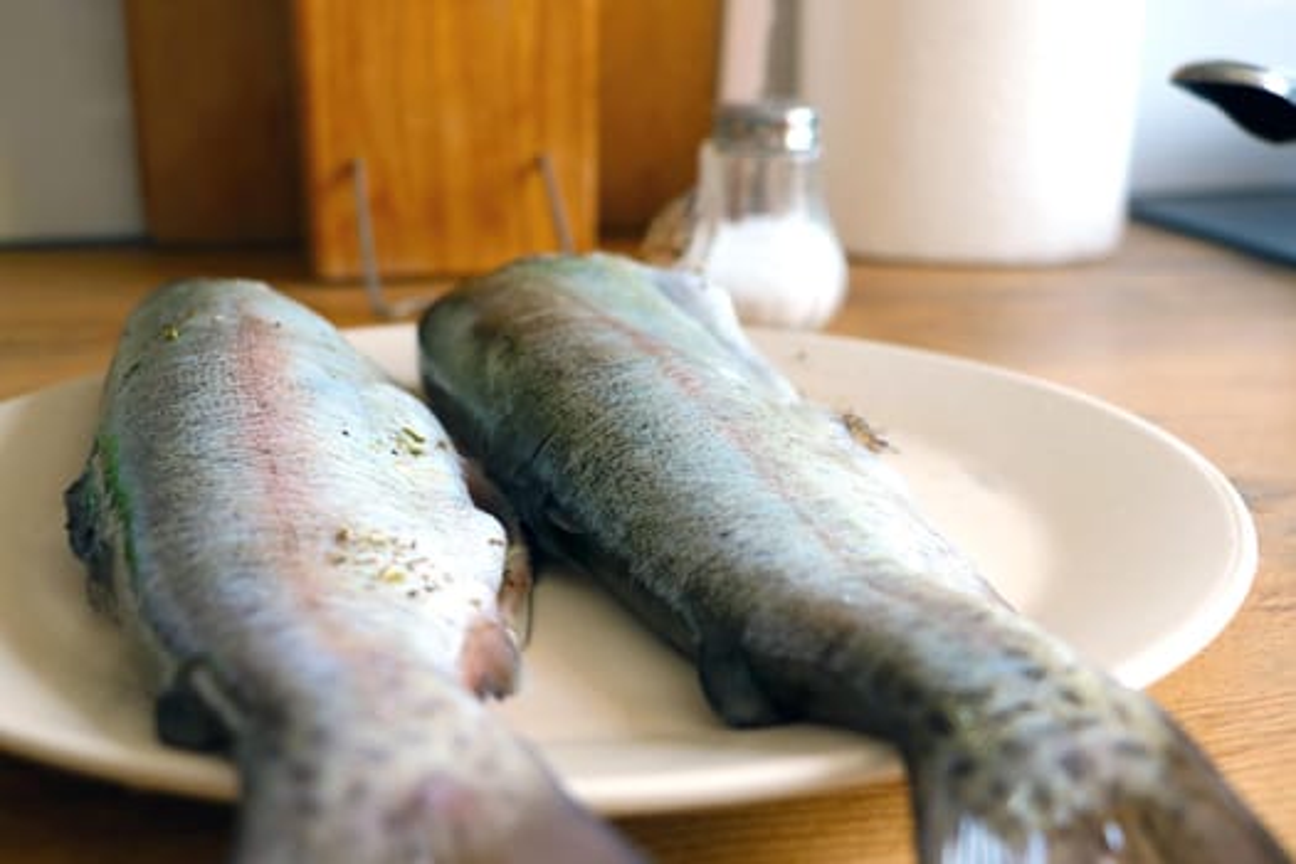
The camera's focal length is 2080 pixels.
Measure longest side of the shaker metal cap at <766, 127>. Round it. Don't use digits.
four centimetres

